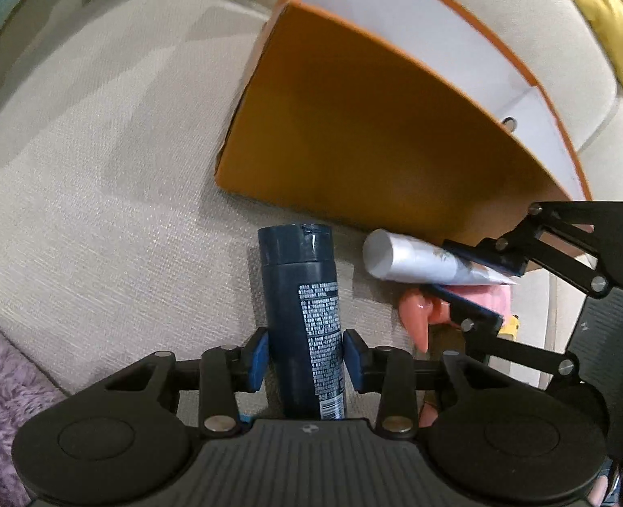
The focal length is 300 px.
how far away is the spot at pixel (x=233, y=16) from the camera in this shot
about 22.0 cm

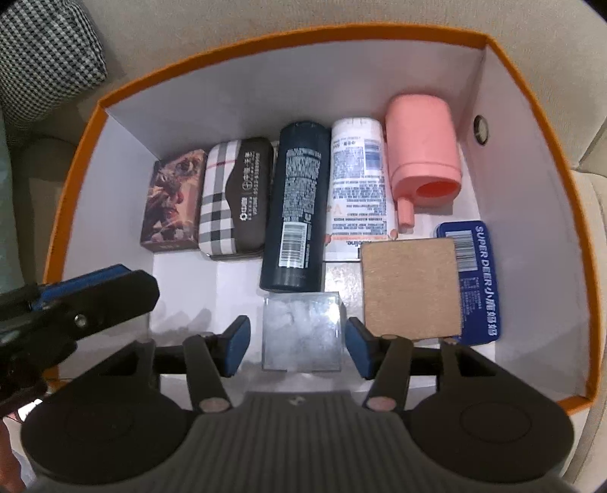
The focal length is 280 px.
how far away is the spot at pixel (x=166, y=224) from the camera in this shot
about 21.9 cm

